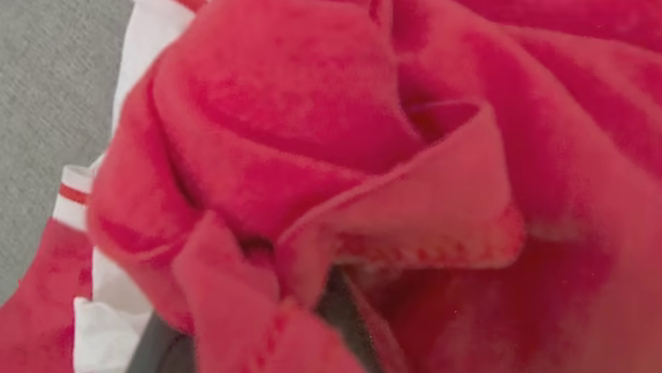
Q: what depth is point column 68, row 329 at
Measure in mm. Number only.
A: 139
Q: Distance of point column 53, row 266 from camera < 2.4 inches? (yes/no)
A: No.
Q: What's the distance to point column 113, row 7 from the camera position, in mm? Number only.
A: 156
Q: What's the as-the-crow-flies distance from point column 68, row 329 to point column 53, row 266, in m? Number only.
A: 0.016
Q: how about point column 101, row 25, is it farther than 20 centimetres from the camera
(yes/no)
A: No.
